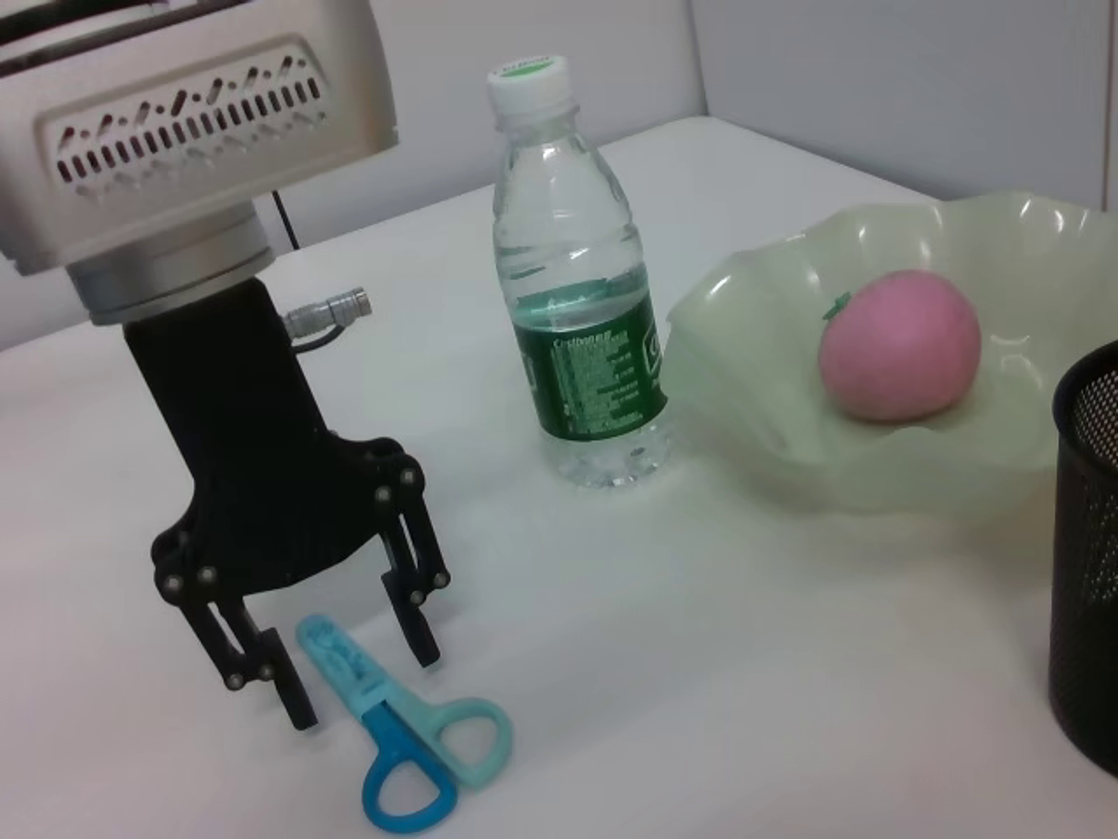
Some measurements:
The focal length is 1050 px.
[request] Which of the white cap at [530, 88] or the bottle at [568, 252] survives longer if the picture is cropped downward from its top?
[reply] The bottle
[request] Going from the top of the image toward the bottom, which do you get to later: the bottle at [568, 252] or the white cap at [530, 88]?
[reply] The bottle
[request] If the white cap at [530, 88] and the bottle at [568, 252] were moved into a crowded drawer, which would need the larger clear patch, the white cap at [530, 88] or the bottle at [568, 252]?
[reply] The bottle
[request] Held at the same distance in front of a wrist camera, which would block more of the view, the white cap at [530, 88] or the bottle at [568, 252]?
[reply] The bottle
